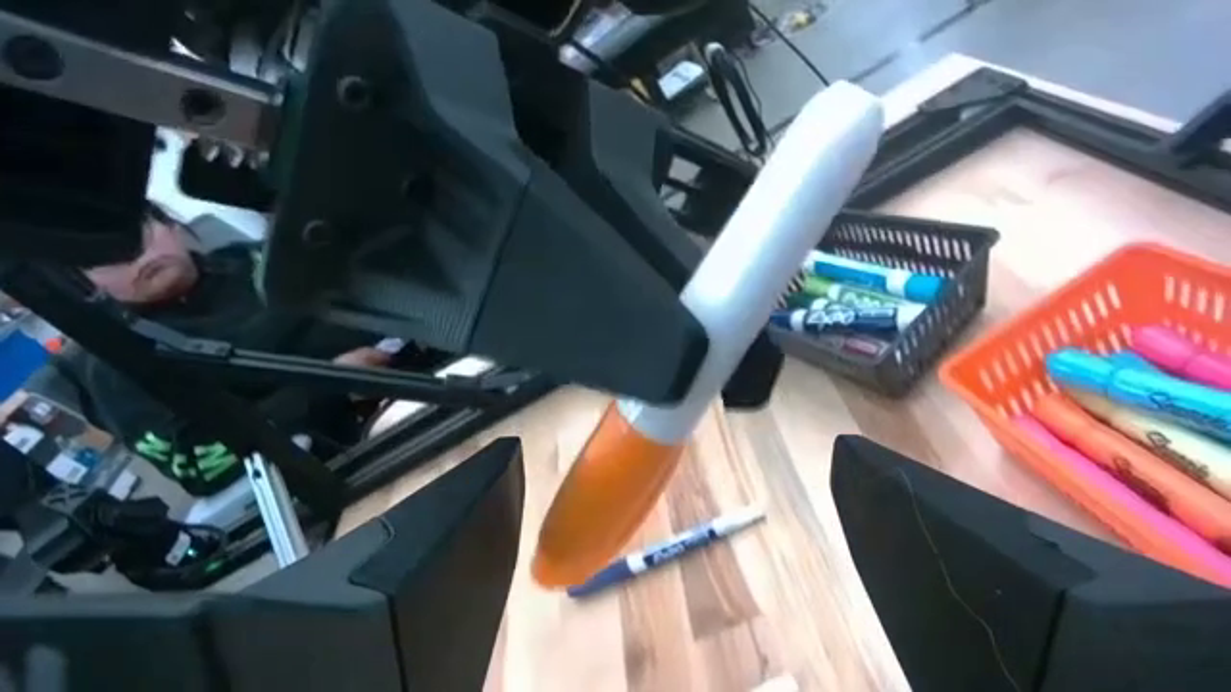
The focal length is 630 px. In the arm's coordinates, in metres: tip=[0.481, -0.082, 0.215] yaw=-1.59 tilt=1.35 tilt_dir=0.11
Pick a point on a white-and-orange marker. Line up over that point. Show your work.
White-and-orange marker: at (626, 462)
Going straight down, the gripper lands at: (678, 453)
Error right in the picture ~ -0.002 m
Error up in the picture ~ -0.015 m
Picture right, in the arm's axes = (cos(yaw), sin(yaw)) = (cos(-1.59), sin(-1.59)) = (-0.019, -1.000)
Picture up, in the arm's axes = (-sin(yaw), cos(yaw)) = (1.000, -0.019)
Move = error right * picture right + error up * picture up = -0.002 * (-0.019, -1.000) + (-0.015) * (1.000, -0.019) = (-0.015, 0.002) m
Target = tip + move = (0.481, -0.082) + (-0.015, 0.002) = (0.466, -0.080) m
Distance to move = sqrt((-0.015)**2 + 0.002**2) = 0.015 m
Already lined up (within 0.02 m)? 0.015 < 0.02, so yes
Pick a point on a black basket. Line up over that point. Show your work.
Black basket: at (926, 247)
Going straight down, the gripper lands at: (678, 453)
Error right in the picture ~ 0.114 m
Error up in the picture ~ 0.281 m
Picture right, in the arm's axes = (cos(yaw), sin(yaw)) = (cos(-1.59), sin(-1.59)) = (-0.019, -1.000)
Picture up, in the arm's axes = (-sin(yaw), cos(yaw)) = (1.000, -0.019)
Move = error right * picture right + error up * picture up = 0.114 * (-0.019, -1.000) + 0.281 * (1.000, -0.019) = (0.279, -0.119) m
Target = tip + move = (0.481, -0.082) + (0.279, -0.119) = (0.760, -0.201) m
Distance to move = sqrt(0.279**2 + (-0.119)**2) = 0.303 m
Already lined up (within 0.02 m)? 0.303 >= 0.02, so no
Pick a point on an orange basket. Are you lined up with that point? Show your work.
Orange basket: at (1151, 287)
Going straight down, the gripper lands at: (678, 453)
Error right in the picture ~ 0.176 m
Error up in the picture ~ 0.174 m
Picture right, in the arm's axes = (cos(yaw), sin(yaw)) = (cos(-1.59), sin(-1.59)) = (-0.019, -1.000)
Picture up, in the arm's axes = (-sin(yaw), cos(yaw)) = (1.000, -0.019)
Move = error right * picture right + error up * picture up = 0.176 * (-0.019, -1.000) + 0.174 * (1.000, -0.019) = (0.171, -0.179) m
Target = tip + move = (0.481, -0.082) + (0.171, -0.179) = (0.652, -0.261) m
Distance to move = sqrt(0.171**2 + (-0.179)**2) = 0.248 m
Lined up (within 0.02 m)? 0.248 >= 0.02, so no
